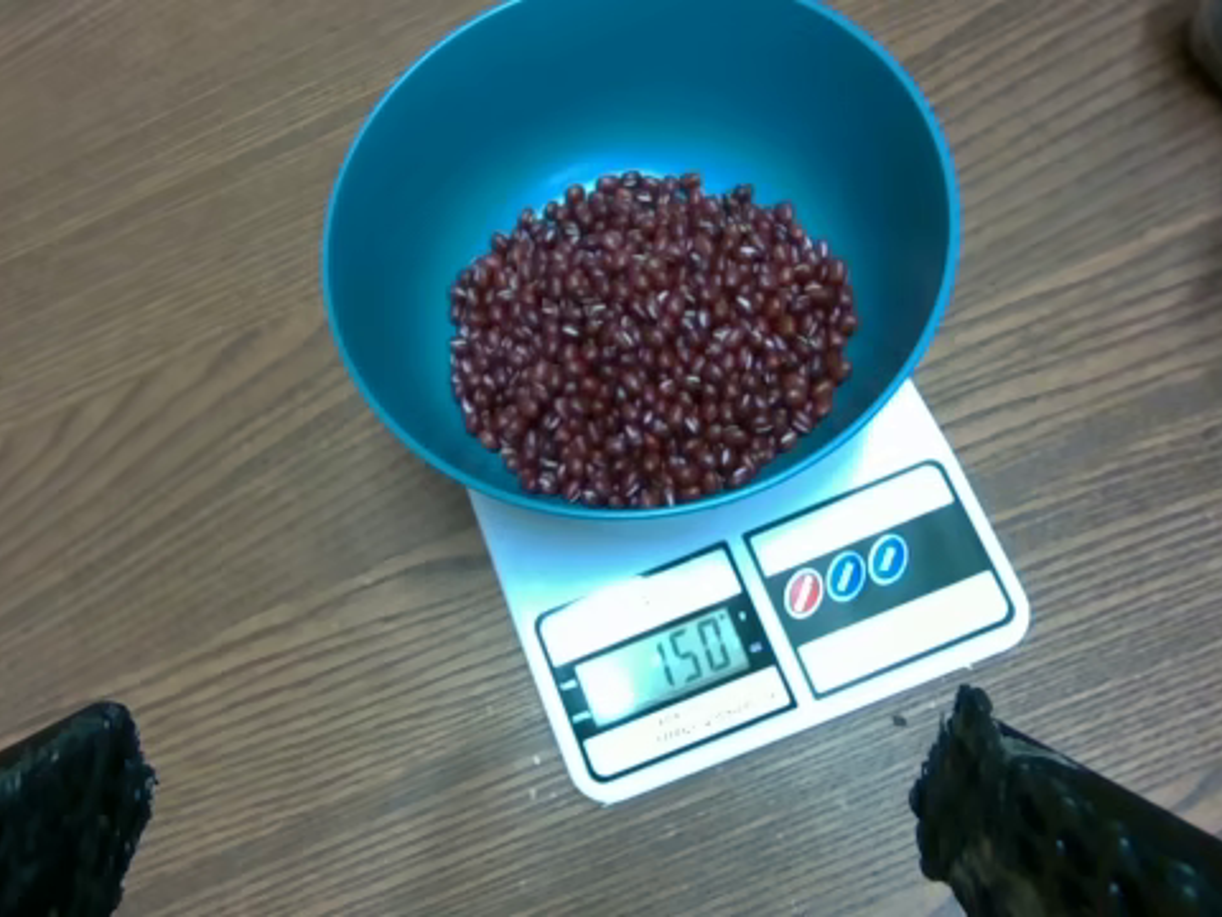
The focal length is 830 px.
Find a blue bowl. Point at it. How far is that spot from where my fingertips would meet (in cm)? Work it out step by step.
Where the fingertips would meet: pixel (541, 754), depth: about 9.5 cm
Blue bowl: pixel (742, 90), depth: about 26.3 cm
Forward = object depth - fingertip depth = 26.3 - 9.5 = 16.8 cm
Right of the fingertips: about 6.2 cm
Down from the fingertips: about -15.2 cm
Distance = sqrt(forward^2 + right^2 + down^2) = sqrt(16.8^2 + 6.2^2 + (-15.2)^2) = 23.5 cm
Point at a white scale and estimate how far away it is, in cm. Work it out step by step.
Position in the image: (726, 622)
Edge pixels: (525, 655), (973, 494)
Apparent size = sqrt((973 - 525)^2 + (655 - 494)^2) = 476 px
True size: about 15.4 cm
Distance = focal length * true size / apparent size = 830 * 15.4 / 476 = 26.9 cm
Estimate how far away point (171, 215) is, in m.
0.375
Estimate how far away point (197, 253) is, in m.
0.366
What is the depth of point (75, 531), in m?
0.330
